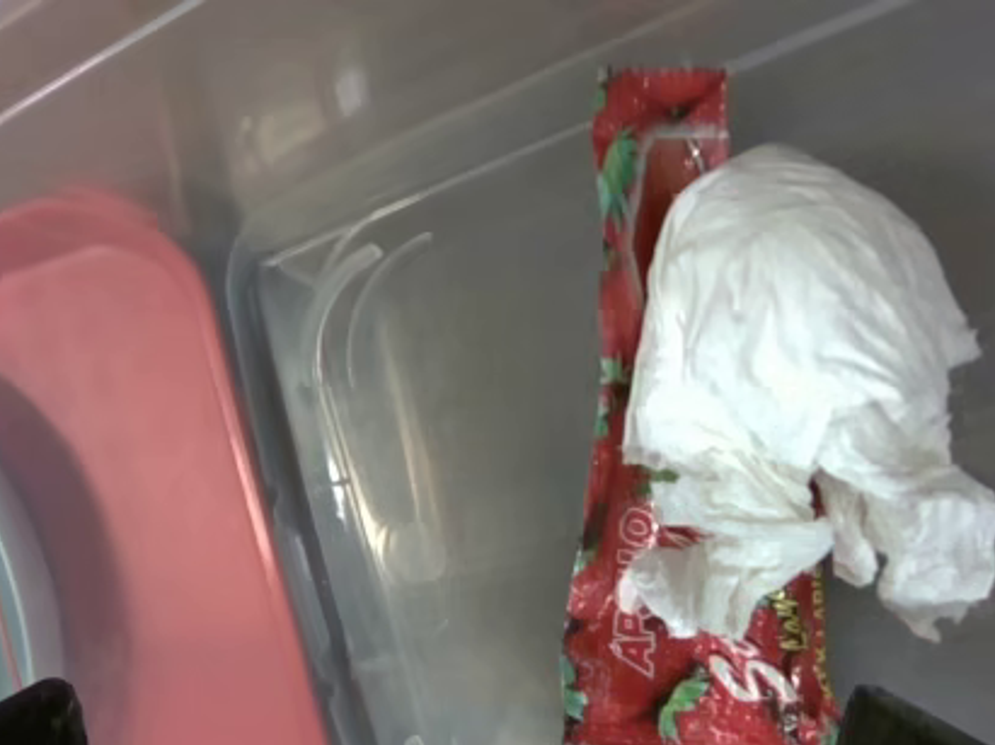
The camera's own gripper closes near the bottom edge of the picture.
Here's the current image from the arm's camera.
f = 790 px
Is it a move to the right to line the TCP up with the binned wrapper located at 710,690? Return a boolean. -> true
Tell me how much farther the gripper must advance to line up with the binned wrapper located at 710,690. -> ~0.048 meters
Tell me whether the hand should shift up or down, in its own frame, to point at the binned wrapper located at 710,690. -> down
